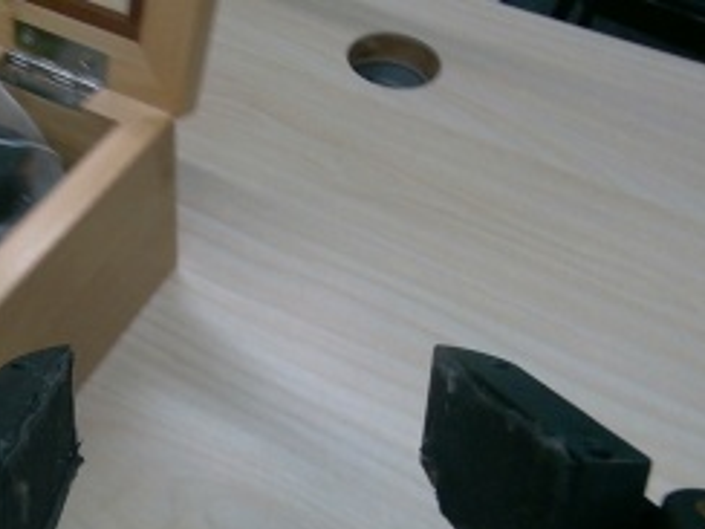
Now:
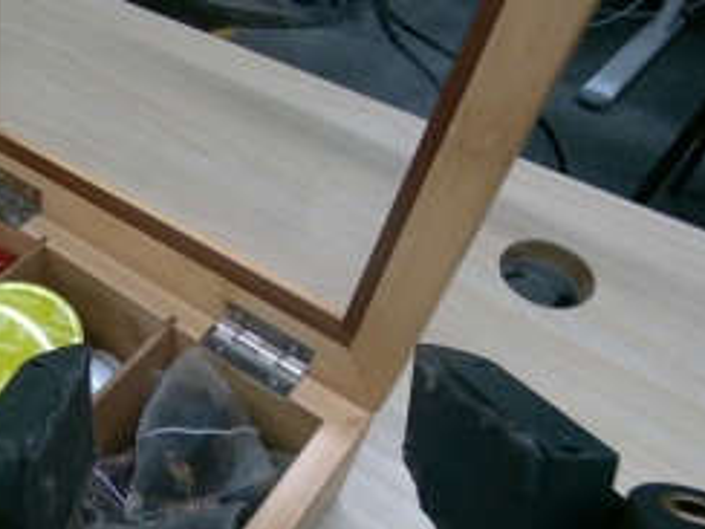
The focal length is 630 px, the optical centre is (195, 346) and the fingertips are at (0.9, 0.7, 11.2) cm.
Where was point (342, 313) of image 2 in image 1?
[125, 7]
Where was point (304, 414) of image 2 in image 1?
[97, 118]
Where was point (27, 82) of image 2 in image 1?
out of view
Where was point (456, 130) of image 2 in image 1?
out of view
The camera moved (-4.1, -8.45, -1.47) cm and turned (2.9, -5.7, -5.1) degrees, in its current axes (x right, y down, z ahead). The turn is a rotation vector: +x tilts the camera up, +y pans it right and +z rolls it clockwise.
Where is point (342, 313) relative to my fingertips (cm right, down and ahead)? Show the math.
In image 1: (125, 7)
Lens distortion: small
Corrected for the turn = (125, 7) rotated by (-2.9, 5.7, 5.1) degrees = (217, 46)
Parallax in y = 46 − 313 = -267 px
Pixels from centre = 46 − 346 = -300 px
Depth = (focal length × move down − pixels from centre × move ahead) / parallax = (630 × (-8.45) − (-300) × (-1.47)) / (-267) = (-5323.5 − 441) / (-267) = -5764.5 / (-267) = 21.6 cm
Right of the camera = (x − centre x) × depth / focal length = (342 − 195) × 21.6 / 630 = 5.0 cm
Down from the camera = (y − centre y) × depth / focal length = (313 − 346) × 21.6 / 630 = -1.1 cm
From the fingertips = (right, down, depth) − fingertips = (5.0, -1.1, 21.6) − (0.9, 0.7, 11.2) = (4.1, -1.8, 10.4) cm
Between the fingers? no
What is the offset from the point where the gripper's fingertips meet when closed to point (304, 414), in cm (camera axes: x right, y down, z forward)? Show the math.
In image 1: (97, 118)
Lens distortion: small
Corrected for the turn = (97, 118) rotated by (-2.9, 5.7, 5.1) degrees = (180, 150)
Parallax in y = 150 − 414 = -264 px
Pixels from centre = 150 − 346 = -196 px
Depth = (focal length × move down − pixels from centre × move ahead) / parallax = (630 × (-8.45) − (-196) × (-1.47)) / (-264) = (-5323.5 − 288.12) / (-264) = -5611.62 / (-264) = 21.3 cm
Right of the camera = (x − centre x) × depth / focal length = (304 − 195) × 21.3 / 630 = 3.7 cm
Down from the camera = (y − centre y) × depth / focal length = (414 − 346) × 21.3 / 630 = 2.3 cm
From the fingertips = (right, down, depth) − fingertips = (3.7, 2.3, 21.3) − (0.9, 0.7, 11.2) = (2.8, 1.6, 10.1) cm
Between the fingers? no
